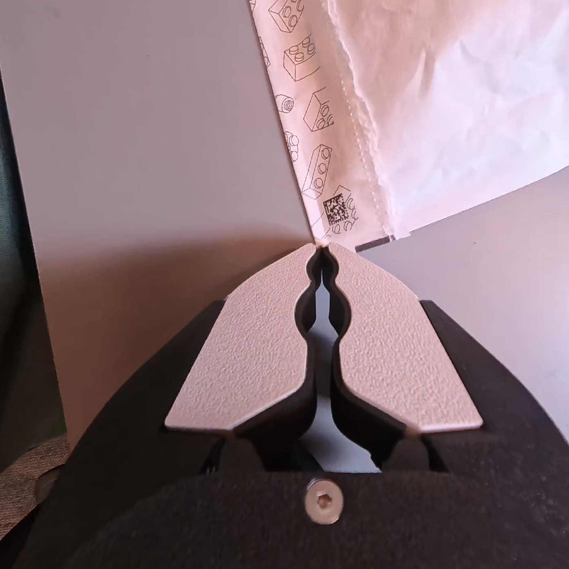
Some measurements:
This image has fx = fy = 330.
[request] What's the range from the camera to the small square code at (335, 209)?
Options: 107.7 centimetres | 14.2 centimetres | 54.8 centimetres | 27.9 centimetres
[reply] 14.2 centimetres
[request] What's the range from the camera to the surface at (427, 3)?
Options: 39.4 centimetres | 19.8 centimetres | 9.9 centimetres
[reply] 9.9 centimetres
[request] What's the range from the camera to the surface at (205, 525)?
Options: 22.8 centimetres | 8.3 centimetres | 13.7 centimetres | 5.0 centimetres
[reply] 5.0 centimetres
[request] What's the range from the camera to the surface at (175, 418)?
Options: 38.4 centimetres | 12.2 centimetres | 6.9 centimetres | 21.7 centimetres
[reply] 6.9 centimetres
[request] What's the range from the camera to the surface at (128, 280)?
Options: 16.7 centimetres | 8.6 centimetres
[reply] 16.7 centimetres
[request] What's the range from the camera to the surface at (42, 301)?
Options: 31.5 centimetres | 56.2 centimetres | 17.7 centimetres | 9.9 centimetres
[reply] 17.7 centimetres
